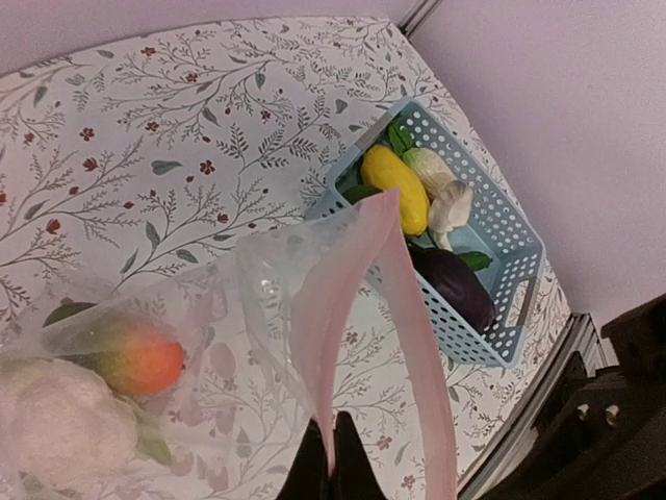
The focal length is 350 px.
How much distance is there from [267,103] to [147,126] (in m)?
0.153

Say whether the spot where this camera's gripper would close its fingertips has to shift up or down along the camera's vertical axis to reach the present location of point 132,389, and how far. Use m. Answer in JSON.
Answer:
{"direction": "down", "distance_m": 0.059}

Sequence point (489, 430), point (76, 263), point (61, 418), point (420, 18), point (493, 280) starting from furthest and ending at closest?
point (420, 18) → point (493, 280) → point (489, 430) → point (76, 263) → point (61, 418)

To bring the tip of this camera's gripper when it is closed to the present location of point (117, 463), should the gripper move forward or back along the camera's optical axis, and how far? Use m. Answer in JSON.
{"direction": "forward", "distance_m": 0.103}

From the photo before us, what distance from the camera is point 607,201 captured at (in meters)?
0.508

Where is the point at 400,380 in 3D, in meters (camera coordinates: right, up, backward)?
(0.079, -0.152, -0.373)

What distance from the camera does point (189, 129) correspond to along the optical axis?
36.1 cm

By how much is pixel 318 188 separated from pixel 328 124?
10.1 centimetres

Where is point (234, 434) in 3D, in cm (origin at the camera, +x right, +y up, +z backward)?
(-8.5, -16.9, -27.9)

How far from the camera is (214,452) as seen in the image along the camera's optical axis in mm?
265

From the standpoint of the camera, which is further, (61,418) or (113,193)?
(113,193)

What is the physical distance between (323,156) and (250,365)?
257 mm

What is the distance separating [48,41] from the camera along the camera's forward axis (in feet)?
0.924

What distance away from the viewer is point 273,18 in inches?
18.99

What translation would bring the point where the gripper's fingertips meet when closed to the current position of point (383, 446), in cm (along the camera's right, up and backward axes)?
(5.7, -16.4, -24.5)

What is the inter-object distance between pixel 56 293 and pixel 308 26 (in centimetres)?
52.1

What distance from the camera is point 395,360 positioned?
14.89 inches

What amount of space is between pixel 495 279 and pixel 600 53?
0.432 m

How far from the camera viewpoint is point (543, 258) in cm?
43.3

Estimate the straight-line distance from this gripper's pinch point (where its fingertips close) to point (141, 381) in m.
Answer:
0.207

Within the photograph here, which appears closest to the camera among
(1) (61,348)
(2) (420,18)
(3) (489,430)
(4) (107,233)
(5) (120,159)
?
(1) (61,348)

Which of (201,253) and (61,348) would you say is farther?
(201,253)

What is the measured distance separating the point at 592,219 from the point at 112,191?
2.455ft

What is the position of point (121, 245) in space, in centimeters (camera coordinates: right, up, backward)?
(-19.4, 0.0, -29.2)

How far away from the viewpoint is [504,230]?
470 mm

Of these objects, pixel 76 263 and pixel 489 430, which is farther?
pixel 489 430

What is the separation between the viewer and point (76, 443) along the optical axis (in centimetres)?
17.2
